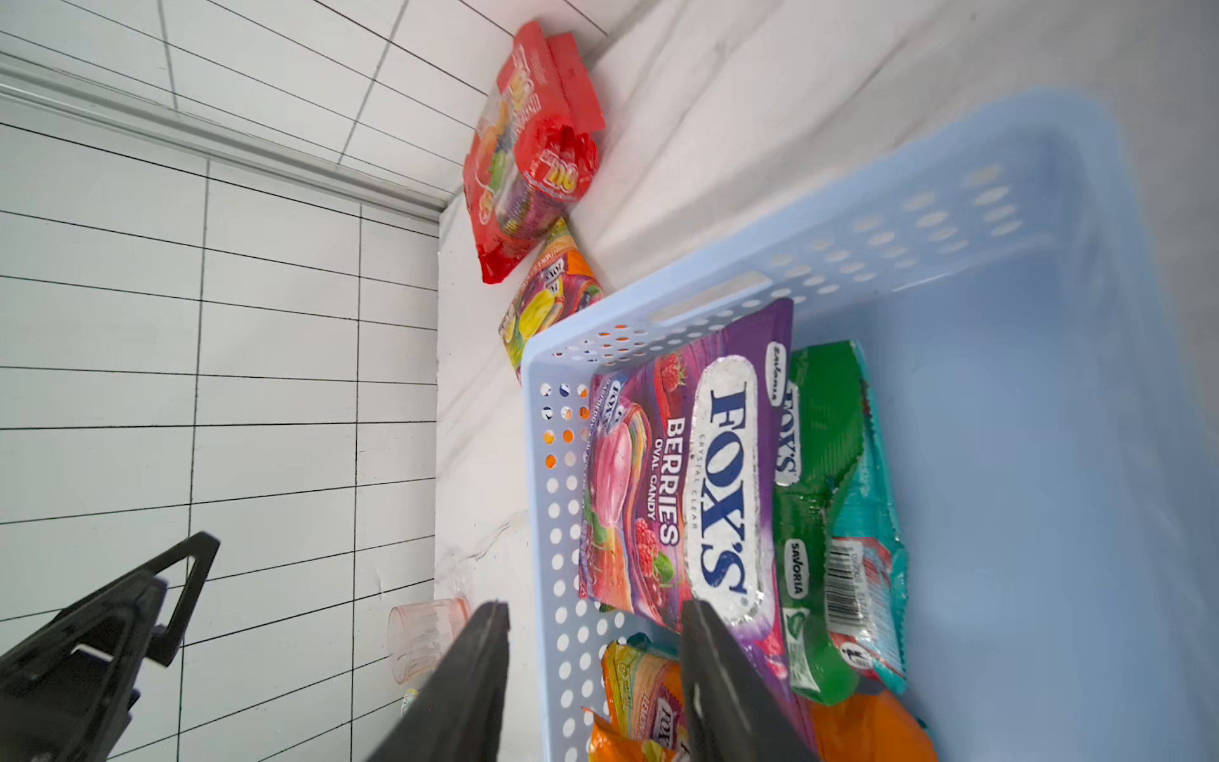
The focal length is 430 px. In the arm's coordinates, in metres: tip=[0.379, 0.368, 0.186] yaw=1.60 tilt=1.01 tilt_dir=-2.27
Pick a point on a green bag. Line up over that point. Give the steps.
Green bag: pixel (818, 528)
Where the gripper would land: (833, 542)
Offset right in the picture ≈ -0.005 m
Offset up in the picture ≈ 0.005 m
Picture right, in the arm's axes = (cos(yaw), sin(yaw)) = (cos(1.60), sin(1.60)) = (-0.029, 1.000)
Picture up, in the arm's axes = (-sin(yaw), cos(yaw)) = (-1.000, -0.029)
Move = offset right × picture right + offset up × picture up = -0.005 × (-0.029, 1.000) + 0.005 × (-1.000, -0.029) = (-0.005, -0.005) m
Goal = tip + move = (0.379, 0.368) + (-0.005, -0.005) = (0.374, 0.363) m
Length of the move = √((-0.005)² + (-0.005)²) = 0.007 m
Lined up to begin with (within 0.02 m)? 0.007 < 0.02, so yes
